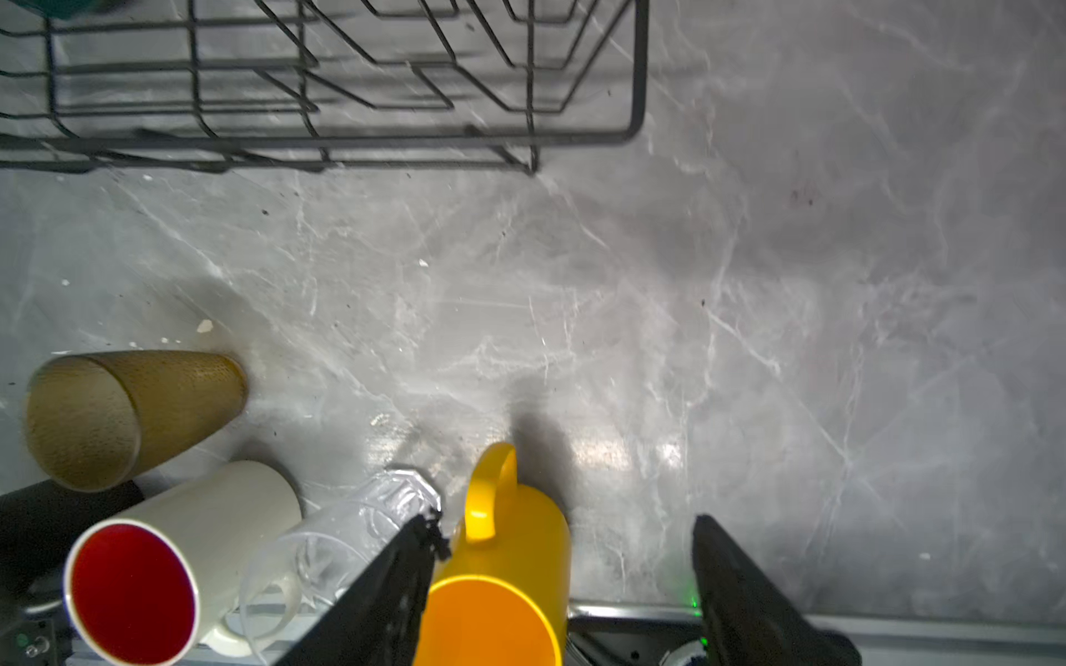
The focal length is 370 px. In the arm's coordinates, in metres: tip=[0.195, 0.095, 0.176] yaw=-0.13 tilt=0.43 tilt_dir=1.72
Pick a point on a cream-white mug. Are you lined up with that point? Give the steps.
Cream-white mug: pixel (153, 570)
Going straight down, the gripper lands at: (583, 384)
Error right in the picture: about -0.270 m
Error up in the picture: about -0.105 m
Picture right, in the arm's axes = (cos(yaw), sin(yaw)) = (cos(-0.13), sin(-0.13)) = (0.992, -0.130)
Picture up, in the arm's axes = (-sin(yaw), cos(yaw)) = (0.130, 0.992)
Move = error right * picture right + error up * picture up = -0.270 * (0.992, -0.130) + (-0.105) * (0.130, 0.992) = (-0.281, -0.069) m
Target = tip + move = (0.195, 0.095) + (-0.281, -0.069) = (-0.086, 0.026) m
Distance to move = sqrt((-0.281)^2 + (-0.069)^2) = 0.289 m
Lined up (within 0.02 m)? 0.289 >= 0.02, so no
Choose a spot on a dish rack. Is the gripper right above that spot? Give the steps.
Dish rack: pixel (212, 86)
Going straight down, the gripper lands at: (583, 384)
Error right in the picture: about -0.265 m
Error up in the picture: about 0.198 m
Picture right, in the arm's axes = (cos(yaw), sin(yaw)) = (cos(-0.13), sin(-0.13)) = (0.992, -0.130)
Picture up, in the arm's axes = (-sin(yaw), cos(yaw)) = (0.130, 0.992)
Move = error right * picture right + error up * picture up = -0.265 * (0.992, -0.130) + 0.198 * (0.130, 0.992) = (-0.237, 0.231) m
Target = tip + move = (0.195, 0.095) + (-0.237, 0.231) = (-0.042, 0.326) m
Distance to move = sqrt((-0.237)^2 + 0.231^2) = 0.331 m
Lined up (within 0.02 m)? 0.331 >= 0.02, so no
